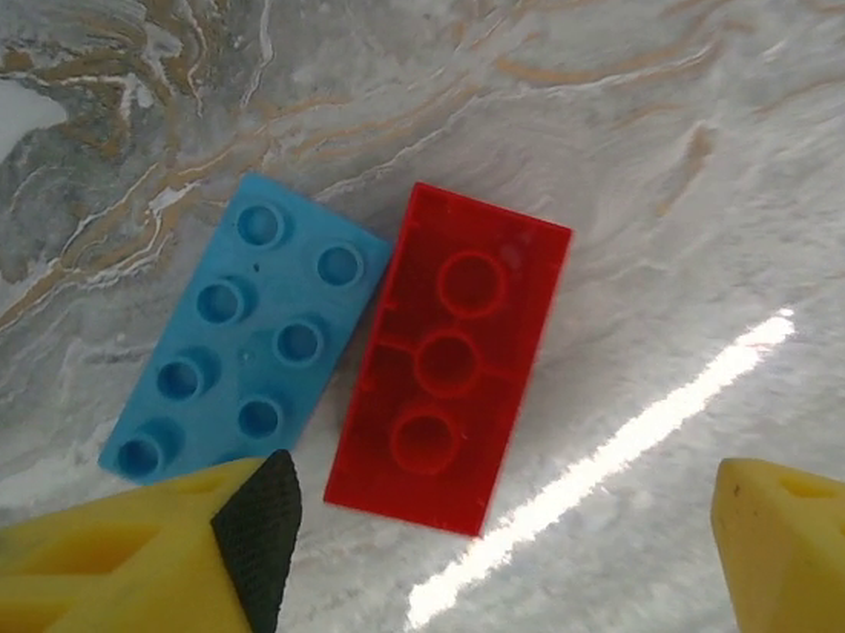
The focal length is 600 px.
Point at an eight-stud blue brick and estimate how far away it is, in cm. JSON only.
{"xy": [247, 342], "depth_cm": 11.4}
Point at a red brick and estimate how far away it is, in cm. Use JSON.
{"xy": [451, 357], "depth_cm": 11.7}
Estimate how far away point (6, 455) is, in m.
0.129
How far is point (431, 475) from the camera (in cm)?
11.7
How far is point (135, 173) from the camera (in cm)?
12.8
